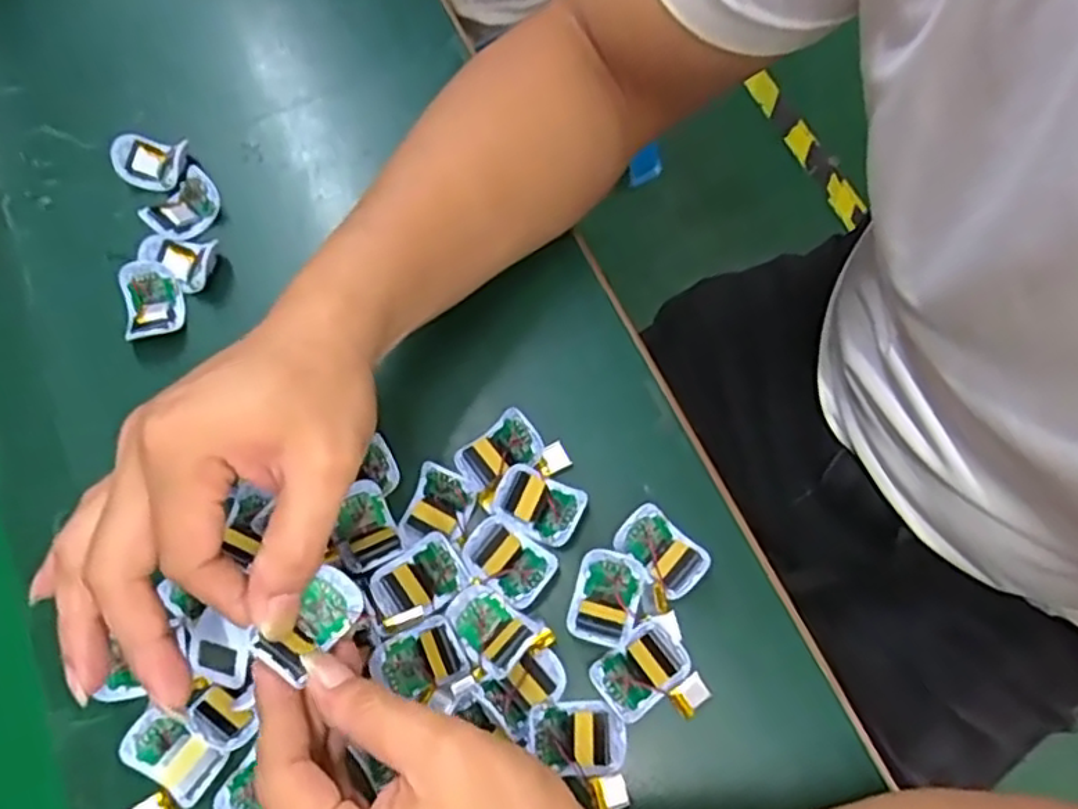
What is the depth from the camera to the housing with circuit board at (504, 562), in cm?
36.8
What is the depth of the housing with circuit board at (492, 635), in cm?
35.6
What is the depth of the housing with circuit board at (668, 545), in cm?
36.9
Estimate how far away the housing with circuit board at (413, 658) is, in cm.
35.2
